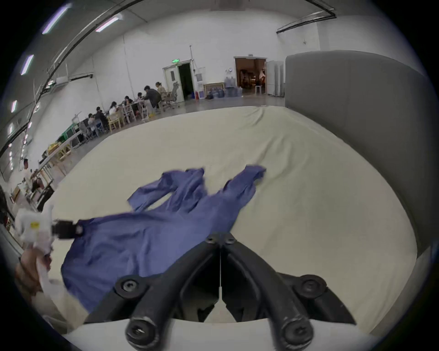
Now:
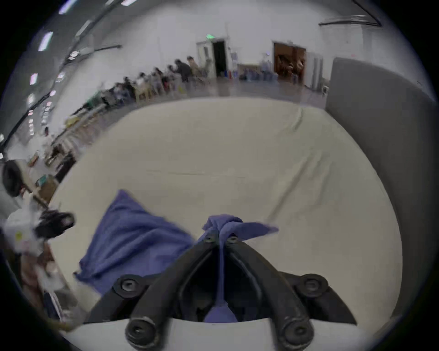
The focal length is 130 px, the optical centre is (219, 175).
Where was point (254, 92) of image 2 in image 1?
[221, 108]
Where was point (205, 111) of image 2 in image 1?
[174, 125]
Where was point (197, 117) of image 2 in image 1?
[168, 130]
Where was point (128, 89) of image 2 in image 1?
[101, 119]
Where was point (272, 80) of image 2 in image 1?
[237, 95]
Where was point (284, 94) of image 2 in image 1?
[249, 105]
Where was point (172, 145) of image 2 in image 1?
[146, 154]
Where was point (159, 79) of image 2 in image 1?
[130, 107]
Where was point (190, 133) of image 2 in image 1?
[162, 142]
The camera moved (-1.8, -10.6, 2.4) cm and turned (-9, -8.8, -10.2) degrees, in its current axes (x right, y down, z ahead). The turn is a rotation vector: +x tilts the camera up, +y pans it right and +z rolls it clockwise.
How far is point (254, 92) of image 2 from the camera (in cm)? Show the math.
In image 1: (221, 108)
Lens distortion: too large to triangulate
Depth ≈ 321.9 cm
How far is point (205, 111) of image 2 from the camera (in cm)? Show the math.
In image 1: (174, 125)
Lens distortion: too large to triangulate
Depth ≈ 77.0 cm
